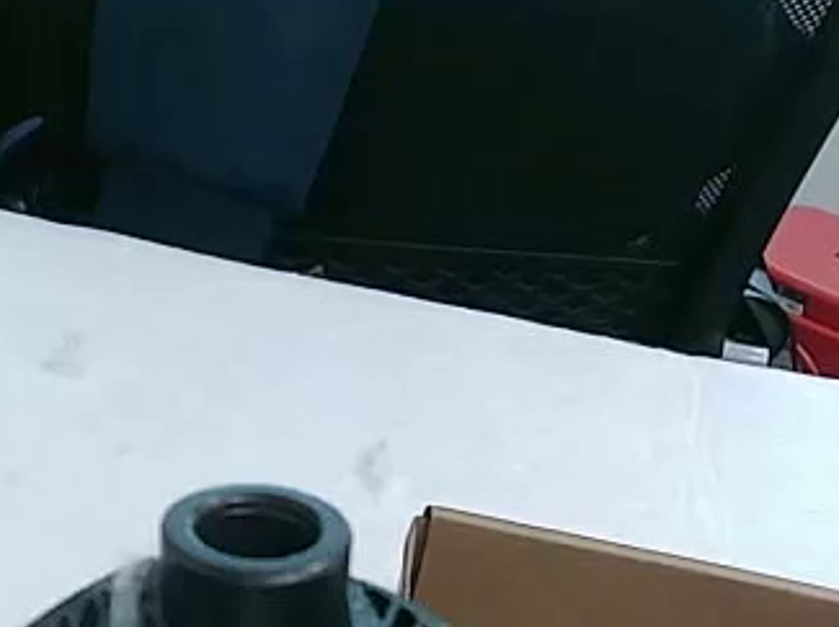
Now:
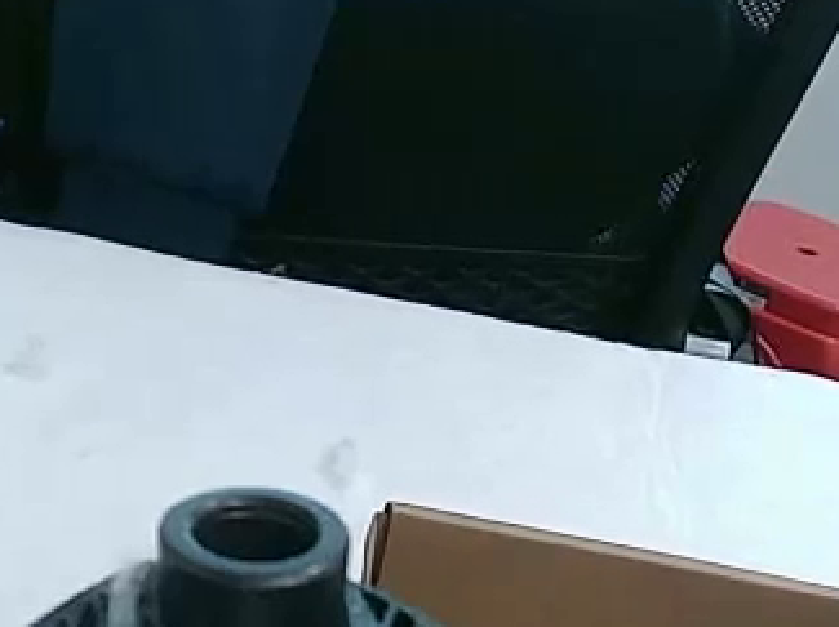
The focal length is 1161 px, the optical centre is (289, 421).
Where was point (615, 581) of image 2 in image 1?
[655, 589]
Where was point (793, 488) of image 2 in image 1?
[835, 498]
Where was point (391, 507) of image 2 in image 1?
[430, 510]
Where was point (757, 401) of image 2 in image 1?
[800, 407]
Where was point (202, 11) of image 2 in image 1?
[242, 11]
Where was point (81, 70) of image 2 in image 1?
[120, 70]
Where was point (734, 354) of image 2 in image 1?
[772, 361]
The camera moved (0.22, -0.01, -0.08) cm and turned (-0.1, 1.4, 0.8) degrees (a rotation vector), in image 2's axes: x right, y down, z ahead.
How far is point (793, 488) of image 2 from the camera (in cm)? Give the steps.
Match in image 1: (835, 498)
Lens distortion: small
With the camera's turn undone = (835, 498) rotated by (0.1, -1.4, -0.8) degrees = (802, 488)
Shift in x = 802 - 793 = 9 px, too small to triangulate
Estimated depth ≈ 40.1 cm
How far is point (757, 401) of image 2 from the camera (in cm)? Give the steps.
Match in image 1: (800, 407)
Lens distortion: small
With the camera's turn undone = (800, 407) rotated by (0.1, -1.4, -0.8) degrees = (766, 398)
Shift in x = 766 - 757 = 9 px, too small to triangulate
Estimated depth ≈ 45.0 cm
